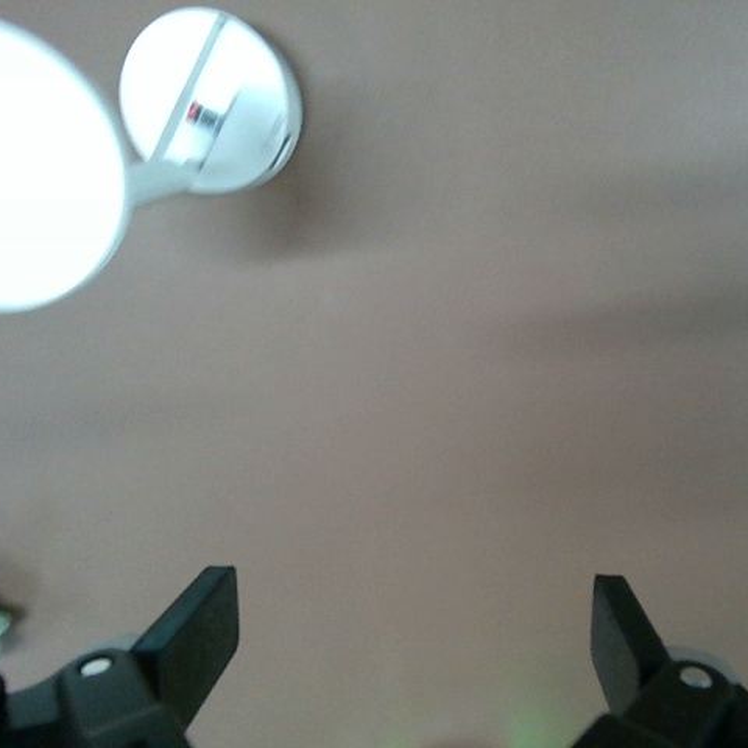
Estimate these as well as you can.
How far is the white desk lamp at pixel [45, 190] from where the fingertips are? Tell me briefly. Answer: 9.6 in in a straight line.
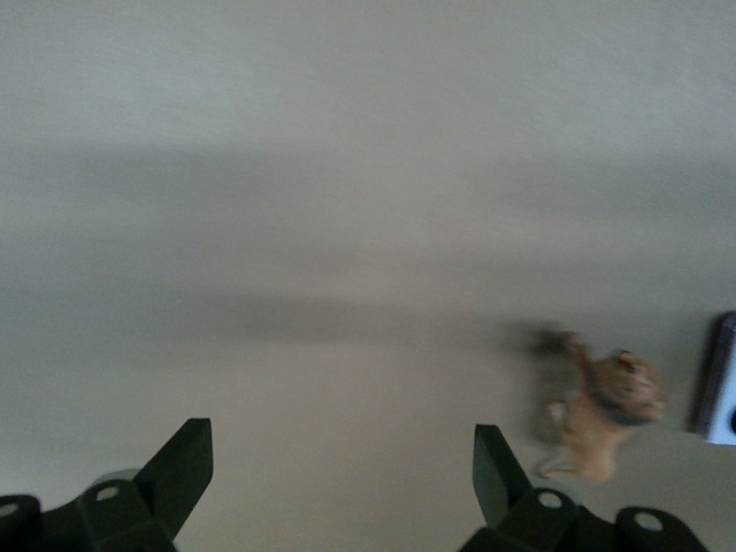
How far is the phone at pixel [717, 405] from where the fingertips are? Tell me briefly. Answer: 9.6 in in a straight line.
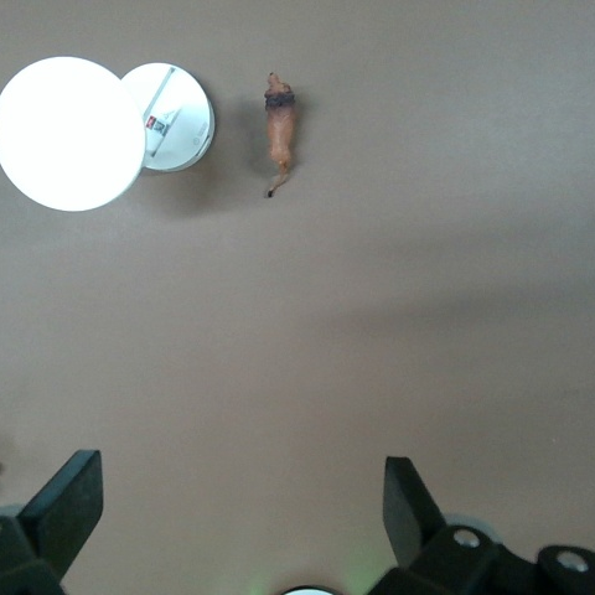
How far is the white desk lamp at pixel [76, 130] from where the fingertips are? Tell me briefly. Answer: 12.9 in in a straight line.
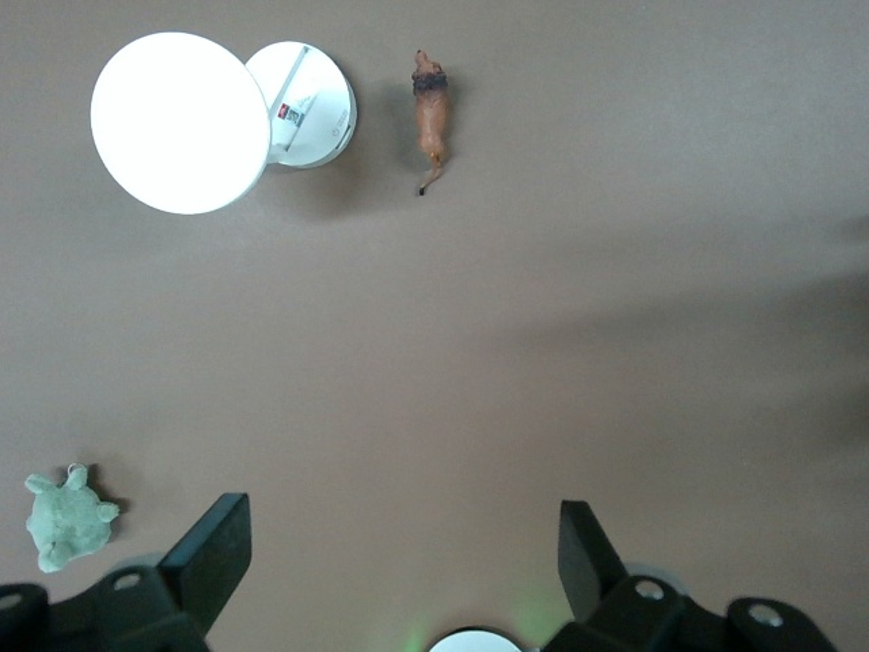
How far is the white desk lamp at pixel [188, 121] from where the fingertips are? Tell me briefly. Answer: 12.8 in in a straight line.
